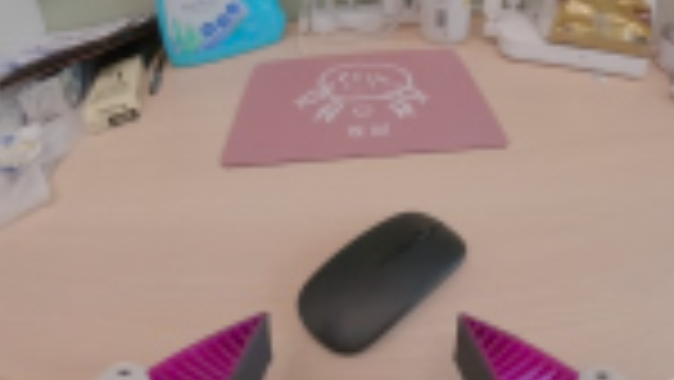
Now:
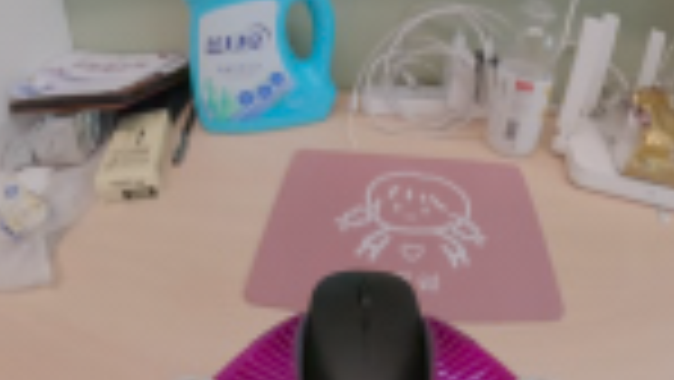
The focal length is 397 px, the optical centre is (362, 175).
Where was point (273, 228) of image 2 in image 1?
[242, 116]
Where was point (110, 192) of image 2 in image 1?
[98, 122]
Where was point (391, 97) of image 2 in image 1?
[334, 14]
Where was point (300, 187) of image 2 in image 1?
[262, 87]
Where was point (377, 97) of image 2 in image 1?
[322, 17]
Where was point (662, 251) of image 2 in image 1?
[601, 100]
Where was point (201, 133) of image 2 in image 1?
[171, 69]
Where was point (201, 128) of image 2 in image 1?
[171, 65]
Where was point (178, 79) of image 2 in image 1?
[147, 29]
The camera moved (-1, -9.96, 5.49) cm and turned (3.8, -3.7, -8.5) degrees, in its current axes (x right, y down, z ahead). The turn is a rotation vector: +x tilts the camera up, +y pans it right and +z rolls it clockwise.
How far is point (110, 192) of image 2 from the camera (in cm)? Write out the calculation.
Same point in image 1: (98, 122)
Lens distortion: too large to triangulate
Depth by eye ≈ 36.2 cm
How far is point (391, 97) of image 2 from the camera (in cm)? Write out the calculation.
Same point in image 1: (334, 14)
Lens distortion: too large to triangulate
Depth by eye ≈ 50.6 cm
